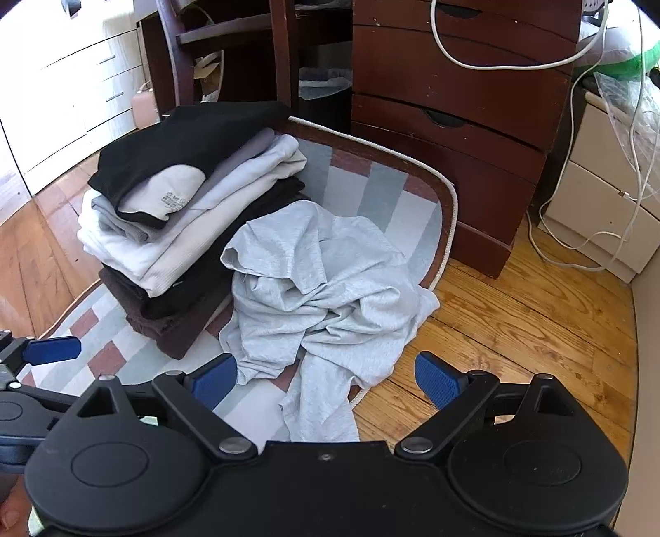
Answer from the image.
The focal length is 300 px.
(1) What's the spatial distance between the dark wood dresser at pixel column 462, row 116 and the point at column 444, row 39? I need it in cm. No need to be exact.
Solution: 13 centimetres
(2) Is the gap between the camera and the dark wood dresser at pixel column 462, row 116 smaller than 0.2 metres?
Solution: nope
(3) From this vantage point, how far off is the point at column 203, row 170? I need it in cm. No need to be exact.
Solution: 36 centimetres
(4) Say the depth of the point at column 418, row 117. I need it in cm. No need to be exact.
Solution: 43 centimetres
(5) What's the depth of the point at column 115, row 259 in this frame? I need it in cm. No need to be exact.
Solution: 34 centimetres
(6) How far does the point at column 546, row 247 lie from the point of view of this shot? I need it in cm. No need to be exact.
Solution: 60 centimetres
